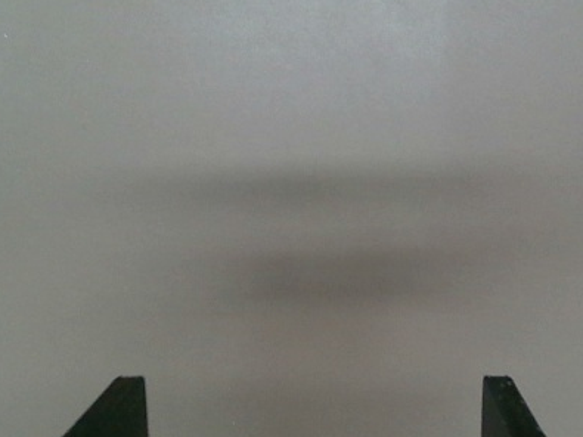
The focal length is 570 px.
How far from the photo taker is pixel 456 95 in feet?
1.576

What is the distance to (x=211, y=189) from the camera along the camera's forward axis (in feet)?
1.707

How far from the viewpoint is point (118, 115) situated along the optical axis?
0.512 metres

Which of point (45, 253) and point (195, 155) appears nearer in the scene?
point (195, 155)

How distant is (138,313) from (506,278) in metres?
0.343

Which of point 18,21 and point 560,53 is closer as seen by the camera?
point 560,53

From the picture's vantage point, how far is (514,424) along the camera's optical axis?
122 millimetres

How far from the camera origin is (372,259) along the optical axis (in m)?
0.522

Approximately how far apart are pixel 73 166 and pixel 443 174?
1.080 ft

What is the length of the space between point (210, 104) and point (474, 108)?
231 mm

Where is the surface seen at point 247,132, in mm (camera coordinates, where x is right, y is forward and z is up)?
(-38, 505, 76)

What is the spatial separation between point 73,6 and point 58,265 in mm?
231

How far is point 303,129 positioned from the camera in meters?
0.500

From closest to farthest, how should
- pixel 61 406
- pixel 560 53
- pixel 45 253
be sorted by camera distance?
pixel 560 53 → pixel 45 253 → pixel 61 406

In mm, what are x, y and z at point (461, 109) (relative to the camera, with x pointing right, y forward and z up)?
(148, 483, 95)

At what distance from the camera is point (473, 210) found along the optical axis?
19.81 inches

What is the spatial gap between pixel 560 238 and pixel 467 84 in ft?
0.542

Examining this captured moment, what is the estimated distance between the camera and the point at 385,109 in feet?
1.605

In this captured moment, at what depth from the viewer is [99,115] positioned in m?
0.514

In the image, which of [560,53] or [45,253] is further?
[45,253]

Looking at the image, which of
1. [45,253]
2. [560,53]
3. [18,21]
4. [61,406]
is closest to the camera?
[560,53]

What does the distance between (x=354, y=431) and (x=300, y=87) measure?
33.1 centimetres

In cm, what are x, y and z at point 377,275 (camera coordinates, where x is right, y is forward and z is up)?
(7.9, 52.6, -5.2)
